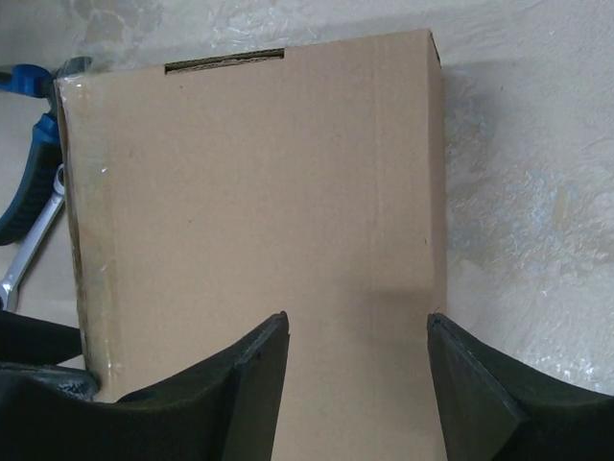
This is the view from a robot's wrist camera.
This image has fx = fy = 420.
Q1. Along the approach direction, how far is the small silver wrench at x=1, y=295 past the fingertips (inches)?
A1. 3.8 in

Q2. Compute the lateral displacement of the small silver wrench at x=1, y=295 from the center of the fingertips. Give it in inches.
A2. left by 10.5 in

Q3. Tell me the sideways offset of the cardboard at x=255, y=160 relative to the end effector. Give it in inches.
A3. left by 1.7 in

Q4. Distance the end effector must still advance to draw even with the cardboard at x=255, y=160 (inches)?
A4. 2.5 in

